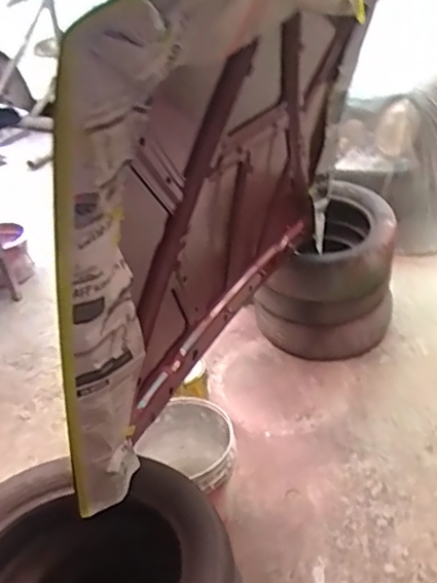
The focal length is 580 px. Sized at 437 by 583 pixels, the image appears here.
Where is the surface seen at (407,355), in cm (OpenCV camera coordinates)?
(72.4, 24.3, 215.9)

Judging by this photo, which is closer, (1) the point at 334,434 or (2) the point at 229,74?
(2) the point at 229,74

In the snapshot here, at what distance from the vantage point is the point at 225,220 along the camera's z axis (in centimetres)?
133.4

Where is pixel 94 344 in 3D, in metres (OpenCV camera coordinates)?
(-0.186, 0.081, 0.882)

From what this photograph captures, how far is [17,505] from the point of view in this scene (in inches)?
45.85

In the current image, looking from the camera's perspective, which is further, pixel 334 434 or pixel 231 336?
pixel 231 336

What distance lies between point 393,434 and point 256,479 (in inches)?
19.40

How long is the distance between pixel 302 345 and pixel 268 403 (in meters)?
0.283

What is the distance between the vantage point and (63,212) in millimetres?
713

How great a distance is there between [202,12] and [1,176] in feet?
6.218

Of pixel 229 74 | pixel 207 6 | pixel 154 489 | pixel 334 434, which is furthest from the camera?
pixel 334 434

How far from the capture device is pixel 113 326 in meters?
0.899

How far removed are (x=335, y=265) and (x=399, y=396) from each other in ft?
1.823

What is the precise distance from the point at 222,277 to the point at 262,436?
0.789 m

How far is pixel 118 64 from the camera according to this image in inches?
25.49

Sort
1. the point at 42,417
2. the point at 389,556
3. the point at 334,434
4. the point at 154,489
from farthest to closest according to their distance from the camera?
the point at 42,417 > the point at 334,434 > the point at 389,556 > the point at 154,489

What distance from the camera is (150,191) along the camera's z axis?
94.6 centimetres

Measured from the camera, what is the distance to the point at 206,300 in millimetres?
1384

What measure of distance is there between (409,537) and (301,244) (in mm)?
1082

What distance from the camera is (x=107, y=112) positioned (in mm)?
674

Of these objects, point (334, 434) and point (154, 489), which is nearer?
point (154, 489)

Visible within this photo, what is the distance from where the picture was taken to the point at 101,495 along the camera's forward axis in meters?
1.086

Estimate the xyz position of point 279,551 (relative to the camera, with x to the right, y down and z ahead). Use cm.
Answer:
(17.4, 75.2, 161.2)
